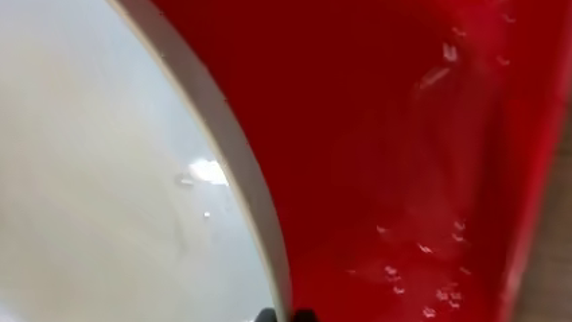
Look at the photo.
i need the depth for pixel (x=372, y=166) Around 15.2 cm.
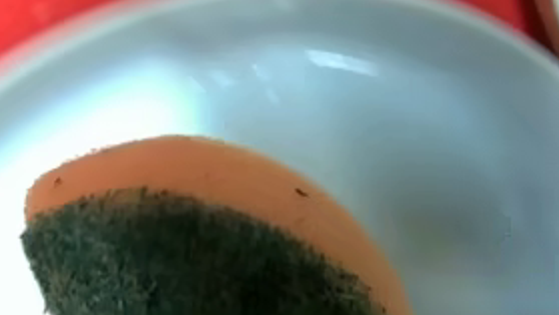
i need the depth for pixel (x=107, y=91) Around 12.7 cm.
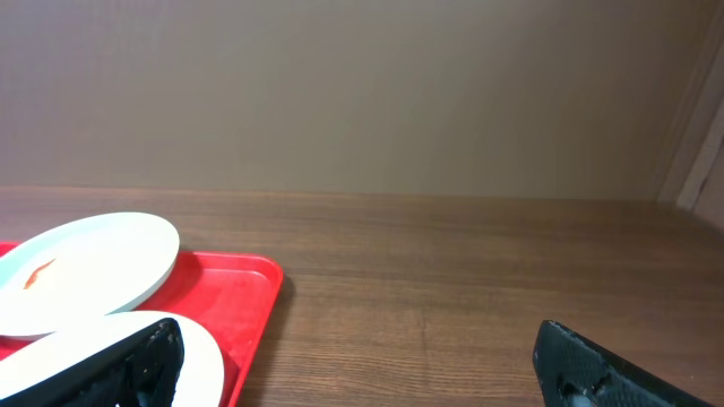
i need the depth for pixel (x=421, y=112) Around 56.8 cm.
